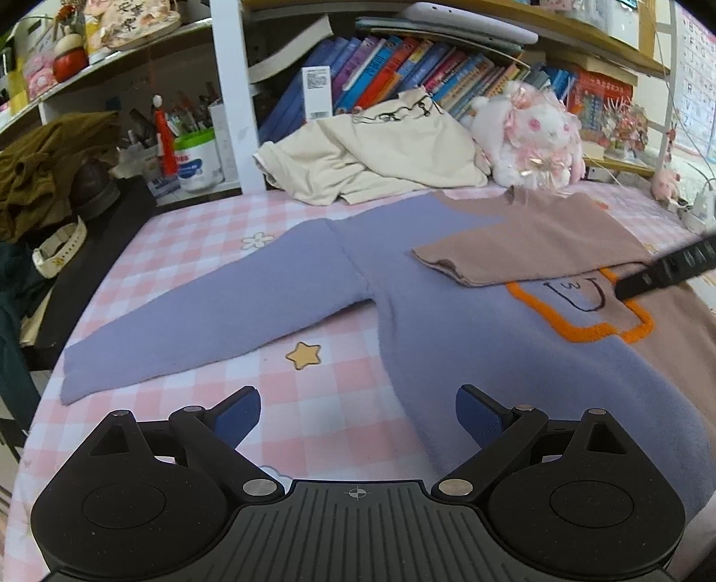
Question: Relative to the camera, is the plush rabbit at x=528, y=134 farther off than the two-tone sweater at x=470, y=286? Return a boolean.
Answer: True

Question: the depth at the cream garment at x=380, y=156? Roughly is fine.
Answer: The cream garment at x=380, y=156 sits about 44 cm away.

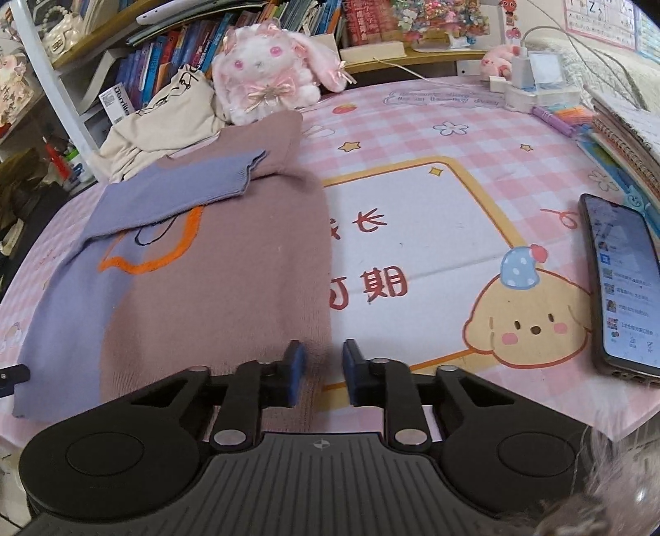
Question: Relative to the camera, is the cream garment at x=165, y=116 farther off than the sweater at x=231, y=264? Return a boolean.
Answer: True

Question: the depth at the pink plush bunny at x=268, y=78? Roughly is fine.
Answer: The pink plush bunny at x=268, y=78 sits about 41 cm away.

